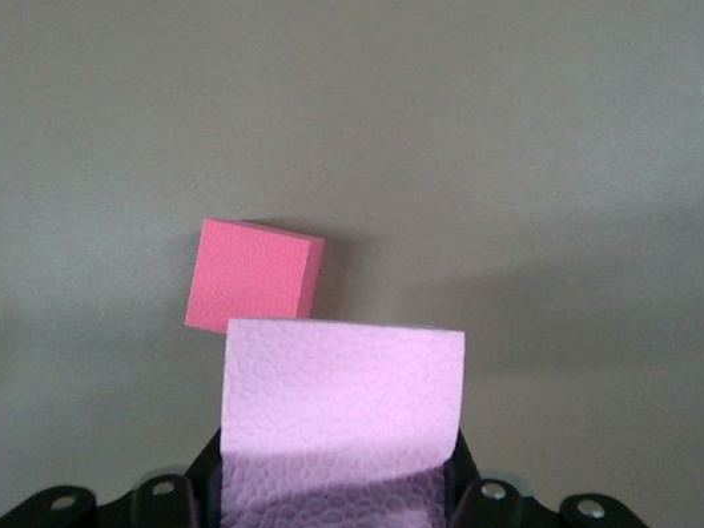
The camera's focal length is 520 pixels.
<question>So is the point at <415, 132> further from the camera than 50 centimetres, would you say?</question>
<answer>no</answer>
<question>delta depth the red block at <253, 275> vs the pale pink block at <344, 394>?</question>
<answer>15.8 centimetres</answer>
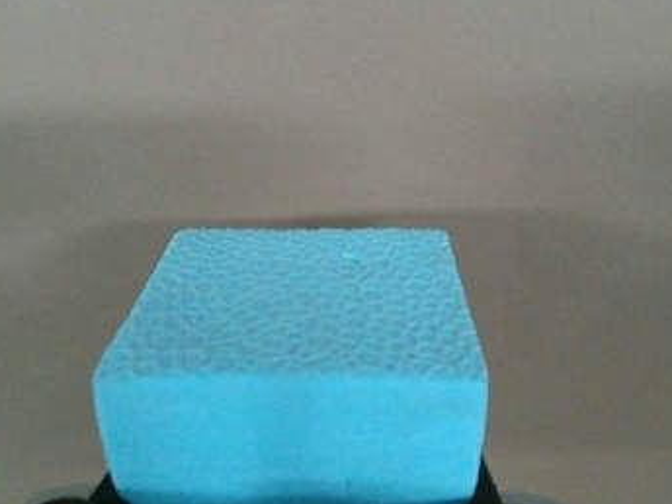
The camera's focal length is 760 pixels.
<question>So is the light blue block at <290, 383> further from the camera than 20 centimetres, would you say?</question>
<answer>no</answer>
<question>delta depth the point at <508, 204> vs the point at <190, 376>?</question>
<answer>9.4 centimetres</answer>
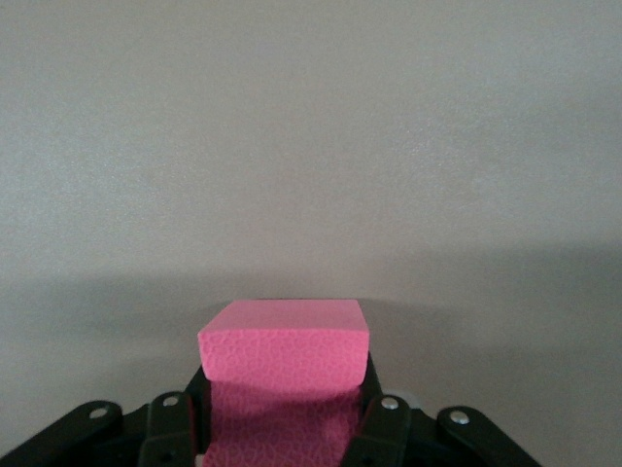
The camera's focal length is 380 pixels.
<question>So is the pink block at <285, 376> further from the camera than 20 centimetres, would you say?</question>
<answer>no</answer>
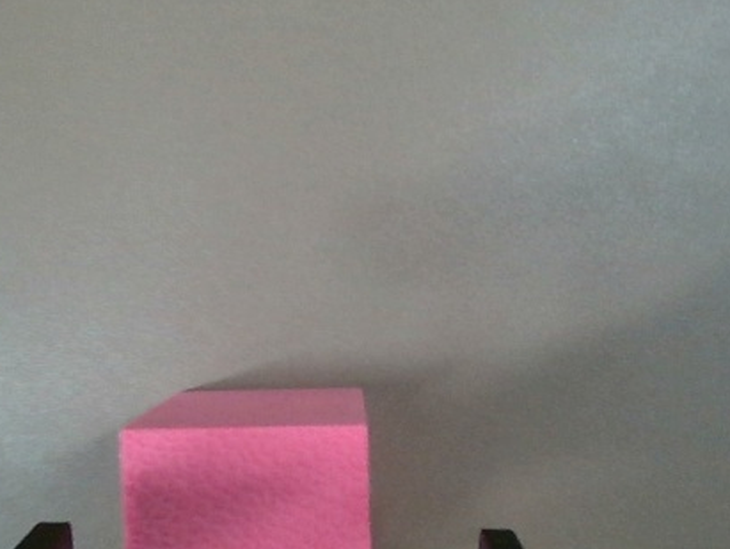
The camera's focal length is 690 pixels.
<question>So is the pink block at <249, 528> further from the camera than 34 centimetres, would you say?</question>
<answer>no</answer>
